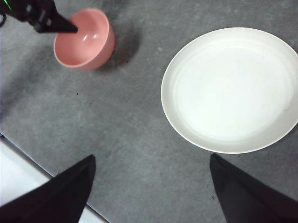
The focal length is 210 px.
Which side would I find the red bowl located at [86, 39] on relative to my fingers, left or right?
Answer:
Confirmed: left.
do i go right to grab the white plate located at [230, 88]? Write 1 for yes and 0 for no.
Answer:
1
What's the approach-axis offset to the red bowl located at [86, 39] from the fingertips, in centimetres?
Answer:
36.2 centimetres more.
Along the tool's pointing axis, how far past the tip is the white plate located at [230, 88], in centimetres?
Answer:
21.1 centimetres more.
